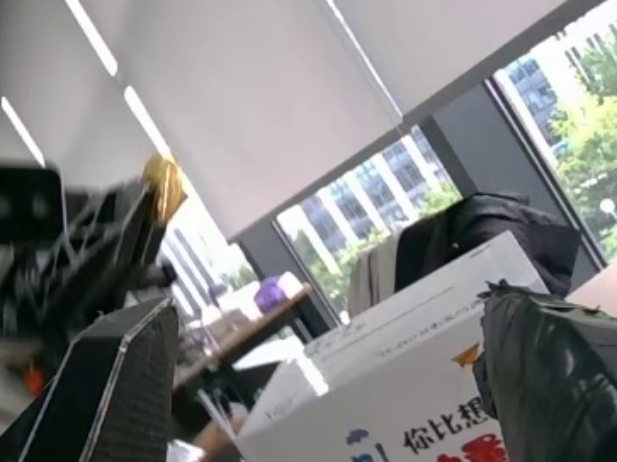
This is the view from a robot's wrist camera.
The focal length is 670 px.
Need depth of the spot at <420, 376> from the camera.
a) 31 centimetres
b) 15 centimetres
a
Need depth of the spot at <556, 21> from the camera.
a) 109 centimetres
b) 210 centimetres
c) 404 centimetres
a
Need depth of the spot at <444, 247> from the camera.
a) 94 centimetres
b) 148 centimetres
a
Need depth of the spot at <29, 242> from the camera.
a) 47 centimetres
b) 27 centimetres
b
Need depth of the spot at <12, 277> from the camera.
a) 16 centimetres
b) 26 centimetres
b
